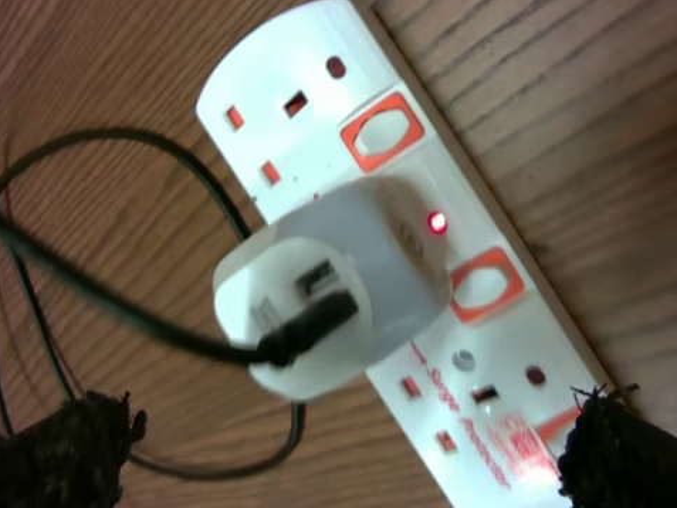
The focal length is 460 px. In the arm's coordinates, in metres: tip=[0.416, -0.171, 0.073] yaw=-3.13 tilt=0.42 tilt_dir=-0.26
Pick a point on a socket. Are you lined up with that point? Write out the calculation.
Socket: at (471, 324)
Spot straight below the gripper: (397, 355)
Error right in the image ≈ 0.014 m
Error up in the image ≈ -0.002 m
Image right, in the arm's axes = (cos(yaw), sin(yaw)) = (cos(-3.13), sin(-3.13)) = (-1.000, -0.012)
Image up, in the arm's axes = (-sin(yaw), cos(yaw)) = (0.012, -1.000)
Move = error right × image right + error up × image up = 0.014 × (-1.000, -0.012) + (-0.002) × (0.012, -1.000) = (-0.014, 0.002) m
Target = tip + move = (0.416, -0.171) + (-0.014, 0.002) = (0.402, -0.169) m
Distance to move = √((-0.014)² + 0.002²) = 0.014 m
Lined up (within 0.02 m)? 0.014 < 0.02, so yes
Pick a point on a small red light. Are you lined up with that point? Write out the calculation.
Small red light: at (439, 222)
Spot straight below the gripper: (397, 355)
Error right in the image ≈ 0.001 m
Error up in the image ≈ 0.028 m
Image right, in the arm's axes = (cos(yaw), sin(yaw)) = (cos(-3.13), sin(-3.13)) = (-1.000, -0.012)
Image up, in the arm's axes = (-sin(yaw), cos(yaw)) = (0.012, -1.000)
Move = error right × image right + error up × image up = 0.001 × (-1.000, -0.012) + 0.028 × (0.012, -1.000) = (-0.001, -0.028) m
Target = tip + move = (0.416, -0.171) + (-0.001, -0.028) = (0.415, -0.199) m
Distance to move = √((-0.001)² + (-0.028)²) = 0.028 m
Lined up (within 0.02 m)? 0.028 ≥ 0.02, so no
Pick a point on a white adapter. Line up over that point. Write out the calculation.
White adapter: at (345, 288)
Spot straight below the gripper: (397, 355)
Error right in the image ≈ -0.012 m
Error up in the image ≈ 0.018 m
Image right, in the arm's axes = (cos(yaw), sin(yaw)) = (cos(-3.13), sin(-3.13)) = (-1.000, -0.012)
Image up, in the arm's axes = (-sin(yaw), cos(yaw)) = (0.012, -1.000)
Move = error right × image right + error up × image up = -0.012 × (-1.000, -0.012) + 0.018 × (0.012, -1.000) = (0.012, -0.018) m
Target = tip + move = (0.416, -0.171) + (0.012, -0.018) = (0.428, -0.189) m
Distance to move = √(0.012² + (-0.018)²) = 0.022 m
Lined up already (within 0.02 m)? 0.022 ≥ 0.02, so no
